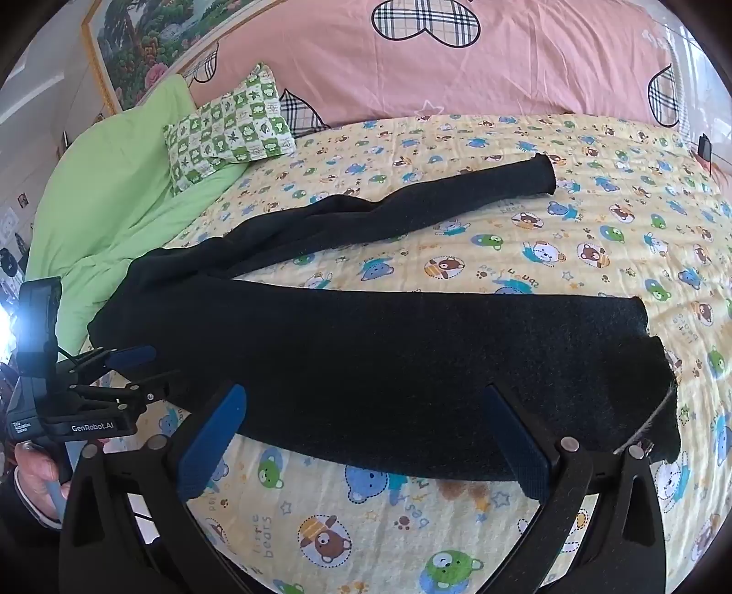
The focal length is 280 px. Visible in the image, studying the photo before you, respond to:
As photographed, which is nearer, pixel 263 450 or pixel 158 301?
pixel 263 450

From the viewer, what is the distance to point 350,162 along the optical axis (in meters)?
0.446

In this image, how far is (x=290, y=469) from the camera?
0.142 metres

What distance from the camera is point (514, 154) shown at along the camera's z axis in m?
0.315

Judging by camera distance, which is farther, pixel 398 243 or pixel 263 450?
pixel 398 243

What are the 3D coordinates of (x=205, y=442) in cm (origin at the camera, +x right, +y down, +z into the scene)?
(-4.9, 4.4, 6.9)

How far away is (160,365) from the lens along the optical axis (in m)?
0.243

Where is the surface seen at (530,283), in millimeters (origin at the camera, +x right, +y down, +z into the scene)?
(119, -13, 175)

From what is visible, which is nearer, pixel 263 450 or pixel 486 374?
pixel 486 374

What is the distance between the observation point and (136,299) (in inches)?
13.90

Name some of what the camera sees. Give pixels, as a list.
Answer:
- yellow bear-print quilted bedspread [457,539]

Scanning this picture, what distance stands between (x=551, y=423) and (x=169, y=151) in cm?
86.4

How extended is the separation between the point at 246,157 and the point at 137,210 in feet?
1.190

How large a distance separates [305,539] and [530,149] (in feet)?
1.609

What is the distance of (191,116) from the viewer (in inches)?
20.13

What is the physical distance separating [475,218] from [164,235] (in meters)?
0.611

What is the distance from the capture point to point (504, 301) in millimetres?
157

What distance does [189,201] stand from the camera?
1.745 feet
